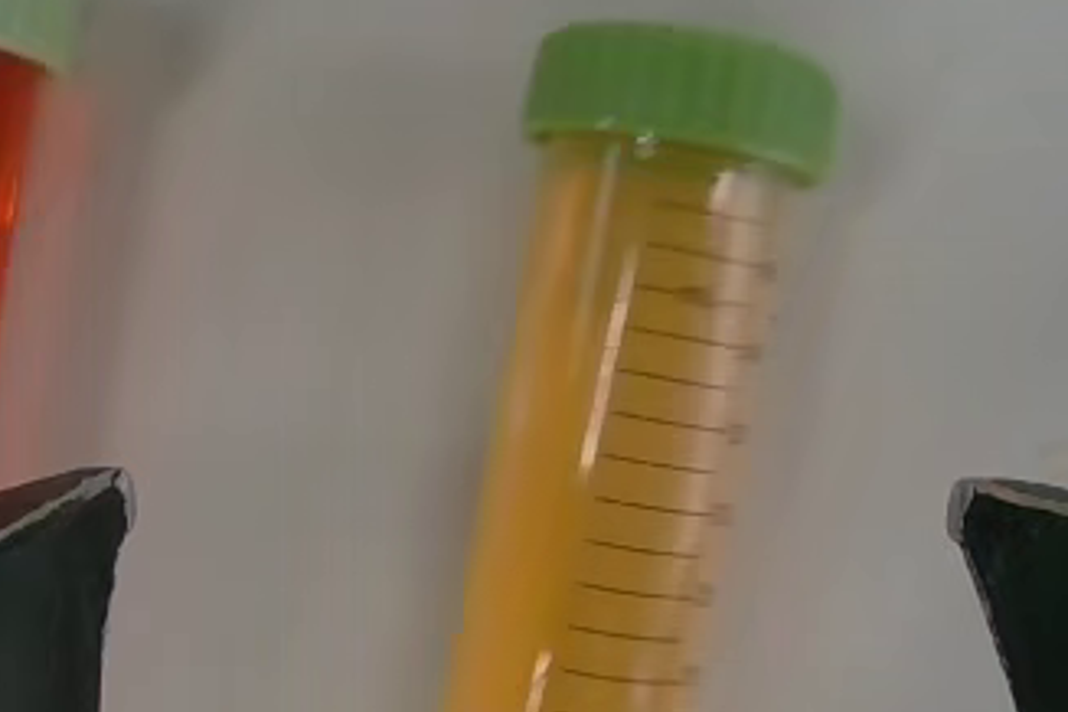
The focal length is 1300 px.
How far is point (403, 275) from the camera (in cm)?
16.7
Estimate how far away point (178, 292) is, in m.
0.17
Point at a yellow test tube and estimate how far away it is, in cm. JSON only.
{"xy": [677, 135], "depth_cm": 14.1}
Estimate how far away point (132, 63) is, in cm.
16.6
